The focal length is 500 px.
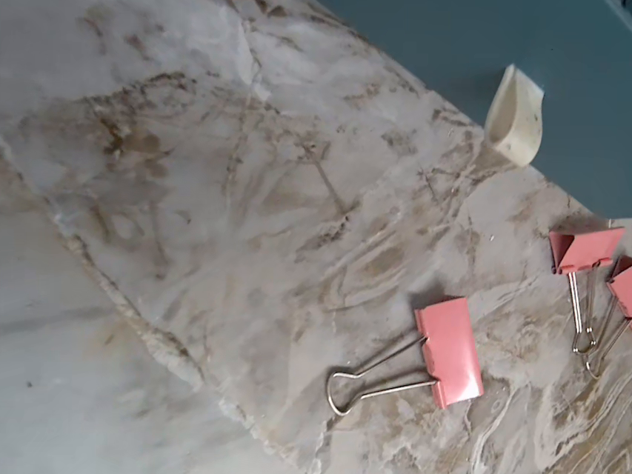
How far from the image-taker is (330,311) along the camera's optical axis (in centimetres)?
23.3

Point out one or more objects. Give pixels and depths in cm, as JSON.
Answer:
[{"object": "marble tabletop", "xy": [24, 249], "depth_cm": 19.2}]

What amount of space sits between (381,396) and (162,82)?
0.155m

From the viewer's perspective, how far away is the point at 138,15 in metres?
0.213

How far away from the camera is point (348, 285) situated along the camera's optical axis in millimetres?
237

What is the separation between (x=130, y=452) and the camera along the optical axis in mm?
197

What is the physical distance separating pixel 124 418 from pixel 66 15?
0.133m

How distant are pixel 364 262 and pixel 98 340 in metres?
0.112

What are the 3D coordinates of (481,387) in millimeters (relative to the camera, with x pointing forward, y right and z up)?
(241, 86, -73)

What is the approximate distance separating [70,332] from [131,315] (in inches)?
0.77

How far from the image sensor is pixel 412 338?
248 millimetres

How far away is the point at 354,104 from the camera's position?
245 mm

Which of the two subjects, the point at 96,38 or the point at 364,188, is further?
the point at 364,188

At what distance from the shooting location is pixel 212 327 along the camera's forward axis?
0.213 m

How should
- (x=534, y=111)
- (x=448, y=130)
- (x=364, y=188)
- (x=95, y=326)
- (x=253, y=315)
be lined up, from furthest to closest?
(x=448, y=130), (x=364, y=188), (x=253, y=315), (x=95, y=326), (x=534, y=111)

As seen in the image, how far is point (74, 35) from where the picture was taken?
20.5 centimetres

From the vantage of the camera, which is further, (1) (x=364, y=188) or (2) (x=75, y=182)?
(1) (x=364, y=188)

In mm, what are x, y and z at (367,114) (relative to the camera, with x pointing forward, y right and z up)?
(248, 26, 52)
